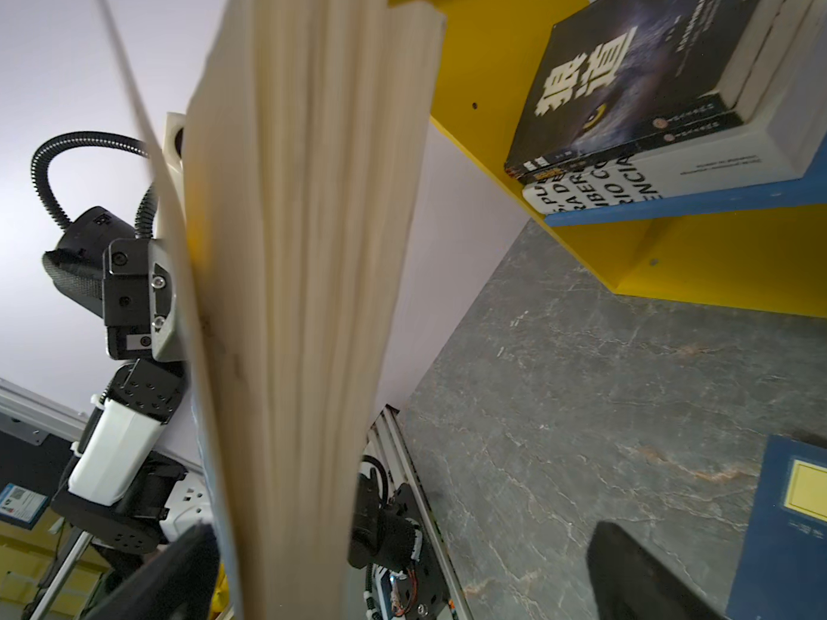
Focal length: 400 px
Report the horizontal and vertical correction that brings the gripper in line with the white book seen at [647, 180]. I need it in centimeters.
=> Right by 18.8 centimetres, then up by 3.8 centimetres
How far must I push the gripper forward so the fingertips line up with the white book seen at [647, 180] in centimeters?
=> Approximately 24.8 centimetres
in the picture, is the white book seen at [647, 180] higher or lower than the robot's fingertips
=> Higher
